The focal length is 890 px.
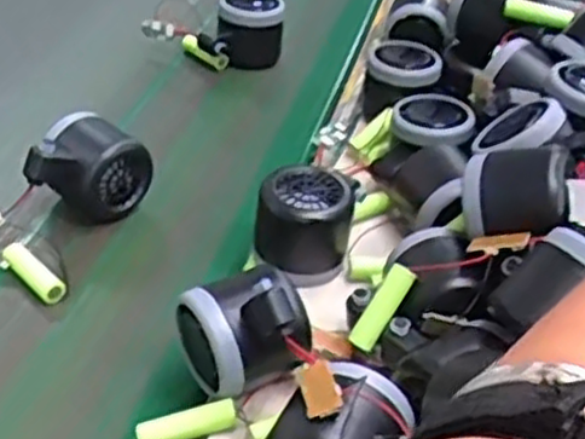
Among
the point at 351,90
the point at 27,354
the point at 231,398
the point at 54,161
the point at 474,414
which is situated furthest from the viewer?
the point at 351,90

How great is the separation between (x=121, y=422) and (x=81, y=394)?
1.26 inches

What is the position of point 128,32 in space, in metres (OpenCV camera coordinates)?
(-0.143, -0.164, 0.787)

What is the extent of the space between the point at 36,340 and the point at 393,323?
20.0 cm

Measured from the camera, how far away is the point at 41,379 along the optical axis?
1.574 ft

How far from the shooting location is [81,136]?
59.6cm

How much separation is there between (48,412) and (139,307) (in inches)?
3.46

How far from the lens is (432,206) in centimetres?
54.8

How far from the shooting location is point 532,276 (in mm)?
412

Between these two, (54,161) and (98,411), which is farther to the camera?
(54,161)

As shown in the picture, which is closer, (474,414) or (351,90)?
(474,414)

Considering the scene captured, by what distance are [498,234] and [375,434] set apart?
5.81 inches

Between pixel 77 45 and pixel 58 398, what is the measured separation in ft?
1.302

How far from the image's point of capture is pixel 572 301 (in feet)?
0.854

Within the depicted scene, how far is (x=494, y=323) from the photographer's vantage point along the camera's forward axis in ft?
1.421

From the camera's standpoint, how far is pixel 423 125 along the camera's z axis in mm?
605

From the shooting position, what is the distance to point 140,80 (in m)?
0.773

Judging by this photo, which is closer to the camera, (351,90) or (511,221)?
(511,221)

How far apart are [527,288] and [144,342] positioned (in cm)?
21.5

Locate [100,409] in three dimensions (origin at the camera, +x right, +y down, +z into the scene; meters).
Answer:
(-0.098, 0.097, 0.460)

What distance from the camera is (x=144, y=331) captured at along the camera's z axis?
507mm

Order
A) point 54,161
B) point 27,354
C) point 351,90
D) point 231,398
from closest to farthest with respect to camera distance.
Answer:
1. point 231,398
2. point 27,354
3. point 54,161
4. point 351,90

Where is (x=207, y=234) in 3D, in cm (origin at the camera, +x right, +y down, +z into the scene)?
(-5.6, 1.0, 58.6)
